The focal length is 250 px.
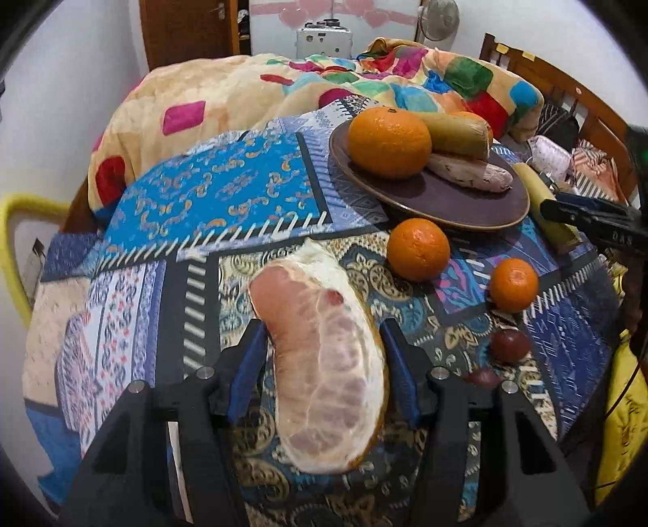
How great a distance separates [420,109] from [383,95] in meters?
0.095

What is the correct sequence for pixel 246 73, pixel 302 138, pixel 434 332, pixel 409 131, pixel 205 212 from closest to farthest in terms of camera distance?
pixel 434 332 → pixel 409 131 → pixel 205 212 → pixel 302 138 → pixel 246 73

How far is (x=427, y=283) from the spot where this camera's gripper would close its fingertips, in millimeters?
66

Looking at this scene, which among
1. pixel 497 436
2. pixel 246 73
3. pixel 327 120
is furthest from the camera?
pixel 246 73

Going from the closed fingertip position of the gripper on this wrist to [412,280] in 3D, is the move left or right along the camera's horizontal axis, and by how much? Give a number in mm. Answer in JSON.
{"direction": "right", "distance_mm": 49}

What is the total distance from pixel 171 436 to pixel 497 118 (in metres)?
0.784

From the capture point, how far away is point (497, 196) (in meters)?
0.182

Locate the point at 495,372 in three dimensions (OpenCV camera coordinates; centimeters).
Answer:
(8.6, 5.6, 9.5)

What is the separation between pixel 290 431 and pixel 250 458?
3.1 centimetres

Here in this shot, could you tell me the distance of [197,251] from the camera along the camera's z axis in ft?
0.500

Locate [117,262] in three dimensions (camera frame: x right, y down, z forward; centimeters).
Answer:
(-16.2, 0.1, 14.5)

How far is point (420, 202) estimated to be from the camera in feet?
0.566

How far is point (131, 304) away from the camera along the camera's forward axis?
0.411 feet

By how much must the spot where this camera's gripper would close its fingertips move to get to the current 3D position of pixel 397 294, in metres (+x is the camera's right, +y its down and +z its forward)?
(0.041, -0.016, 0.005)

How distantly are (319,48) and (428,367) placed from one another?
1768 millimetres

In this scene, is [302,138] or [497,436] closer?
[497,436]

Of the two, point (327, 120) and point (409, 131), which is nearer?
point (409, 131)

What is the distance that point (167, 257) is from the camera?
14.9 centimetres

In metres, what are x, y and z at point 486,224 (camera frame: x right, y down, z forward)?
(0.112, -0.025, 0.146)

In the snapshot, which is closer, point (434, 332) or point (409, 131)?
point (434, 332)

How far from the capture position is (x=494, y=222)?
14.8 cm

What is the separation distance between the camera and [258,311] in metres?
0.119

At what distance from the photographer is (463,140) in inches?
6.42

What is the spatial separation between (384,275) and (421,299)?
2.6 centimetres

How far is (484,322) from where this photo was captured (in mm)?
124

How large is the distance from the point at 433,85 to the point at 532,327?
745 mm

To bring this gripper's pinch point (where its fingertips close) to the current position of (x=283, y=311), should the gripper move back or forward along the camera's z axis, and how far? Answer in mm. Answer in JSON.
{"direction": "back", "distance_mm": 20}
